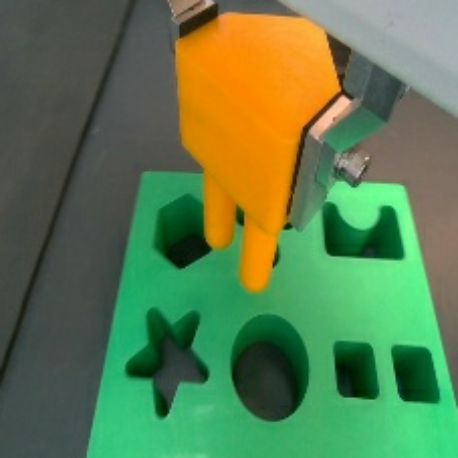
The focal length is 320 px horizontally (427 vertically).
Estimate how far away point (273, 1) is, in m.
0.484
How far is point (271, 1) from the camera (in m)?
0.484
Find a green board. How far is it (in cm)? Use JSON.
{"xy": [348, 303], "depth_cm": 22.8}
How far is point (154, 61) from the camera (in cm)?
42.7
